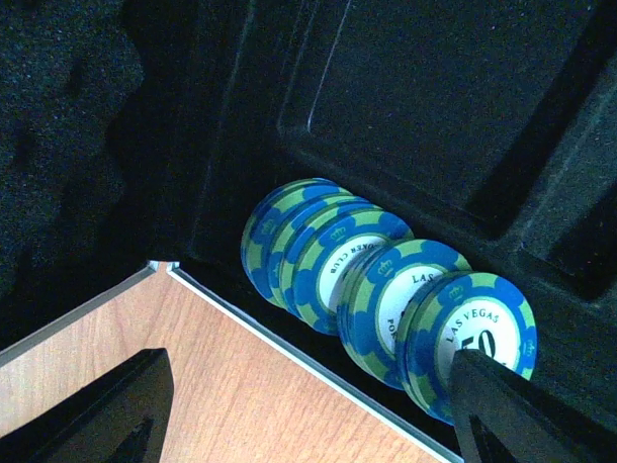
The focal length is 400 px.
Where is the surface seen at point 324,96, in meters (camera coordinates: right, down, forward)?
(0.005, -0.041, 0.119)

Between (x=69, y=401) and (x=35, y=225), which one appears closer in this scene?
(x=69, y=401)

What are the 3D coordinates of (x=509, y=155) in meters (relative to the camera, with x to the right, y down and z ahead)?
(0.052, -0.020, 0.101)

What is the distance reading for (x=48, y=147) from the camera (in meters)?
0.095

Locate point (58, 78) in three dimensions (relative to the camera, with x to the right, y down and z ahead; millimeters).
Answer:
(-58, -36, 91)

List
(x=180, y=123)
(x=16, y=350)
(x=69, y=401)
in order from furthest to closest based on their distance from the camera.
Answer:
(x=180, y=123) > (x=16, y=350) > (x=69, y=401)

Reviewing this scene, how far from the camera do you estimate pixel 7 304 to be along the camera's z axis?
0.312 feet

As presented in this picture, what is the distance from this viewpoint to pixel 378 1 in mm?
106

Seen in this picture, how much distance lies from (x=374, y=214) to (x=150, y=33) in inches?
2.94

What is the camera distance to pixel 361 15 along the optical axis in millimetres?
109

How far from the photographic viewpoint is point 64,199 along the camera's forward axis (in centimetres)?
10.5

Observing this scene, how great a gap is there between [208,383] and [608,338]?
160 mm

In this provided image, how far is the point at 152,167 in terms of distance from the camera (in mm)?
115

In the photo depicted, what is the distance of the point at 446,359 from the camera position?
0.098 metres

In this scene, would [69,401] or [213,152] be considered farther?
[213,152]

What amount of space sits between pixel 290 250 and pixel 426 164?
0.045 meters

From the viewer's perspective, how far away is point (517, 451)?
66mm

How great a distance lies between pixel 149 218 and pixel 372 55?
0.267 feet

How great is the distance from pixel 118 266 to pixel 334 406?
0.320 ft

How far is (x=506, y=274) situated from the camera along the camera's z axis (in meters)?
0.100

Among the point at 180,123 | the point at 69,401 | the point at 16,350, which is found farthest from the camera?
the point at 180,123

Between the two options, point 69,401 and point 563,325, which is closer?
point 69,401

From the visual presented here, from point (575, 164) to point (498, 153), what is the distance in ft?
0.058
